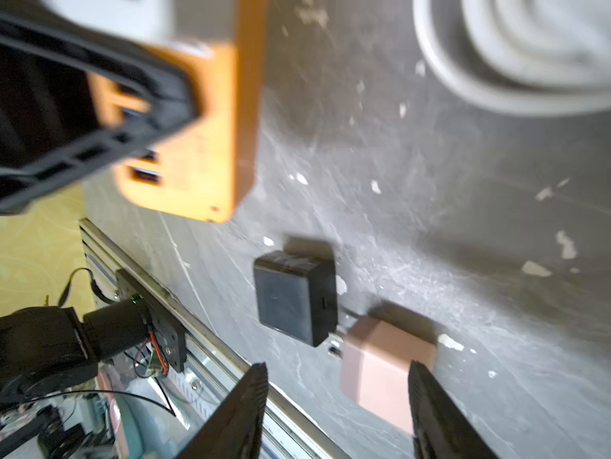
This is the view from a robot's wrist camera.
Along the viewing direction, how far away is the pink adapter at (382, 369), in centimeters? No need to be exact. about 12 cm
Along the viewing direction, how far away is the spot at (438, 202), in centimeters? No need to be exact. about 12 cm
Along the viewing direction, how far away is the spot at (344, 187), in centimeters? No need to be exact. about 15 cm
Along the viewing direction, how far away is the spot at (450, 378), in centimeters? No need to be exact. about 13 cm
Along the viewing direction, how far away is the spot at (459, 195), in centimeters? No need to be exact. about 11 cm
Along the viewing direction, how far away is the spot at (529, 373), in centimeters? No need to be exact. about 11 cm
